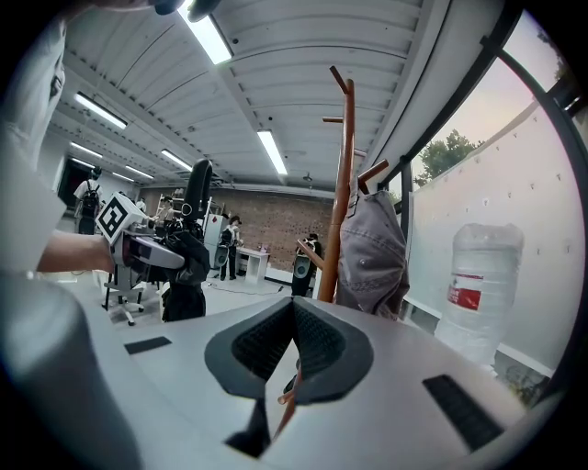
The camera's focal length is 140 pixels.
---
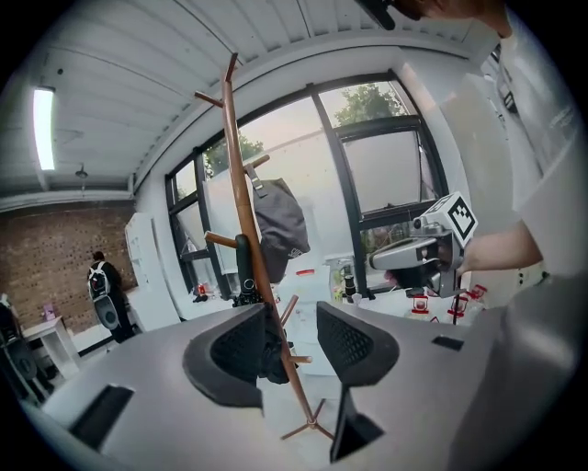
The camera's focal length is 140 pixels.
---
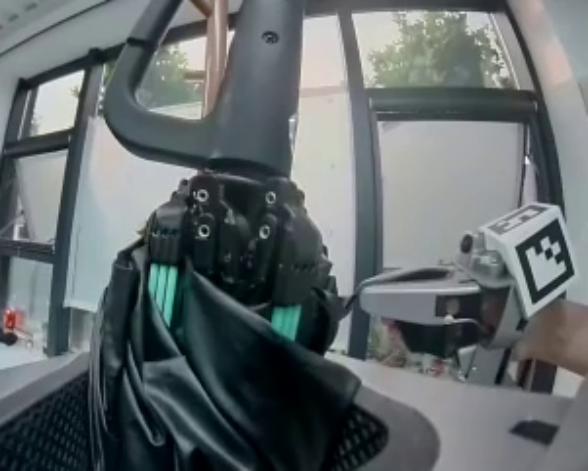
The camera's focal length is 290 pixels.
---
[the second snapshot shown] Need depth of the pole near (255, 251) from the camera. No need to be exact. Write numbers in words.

Twenty-eight centimetres

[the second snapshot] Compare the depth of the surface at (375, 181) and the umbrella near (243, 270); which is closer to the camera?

The umbrella near (243, 270)

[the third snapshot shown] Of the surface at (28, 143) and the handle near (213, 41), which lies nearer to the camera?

The handle near (213, 41)

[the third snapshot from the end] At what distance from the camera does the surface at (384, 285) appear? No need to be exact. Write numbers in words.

Fifteen centimetres

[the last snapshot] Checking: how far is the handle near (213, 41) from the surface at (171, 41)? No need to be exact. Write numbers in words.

One hundred sixty-three centimetres

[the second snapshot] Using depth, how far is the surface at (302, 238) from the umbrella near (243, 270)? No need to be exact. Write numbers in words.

Fourteen centimetres

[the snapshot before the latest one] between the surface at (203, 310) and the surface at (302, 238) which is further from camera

The surface at (203, 310)

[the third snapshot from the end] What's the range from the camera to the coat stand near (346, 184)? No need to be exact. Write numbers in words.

Twenty-six centimetres

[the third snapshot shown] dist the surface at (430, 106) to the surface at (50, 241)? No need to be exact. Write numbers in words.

Two hundred forty centimetres

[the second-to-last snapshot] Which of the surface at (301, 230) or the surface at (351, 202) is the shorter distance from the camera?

The surface at (301, 230)

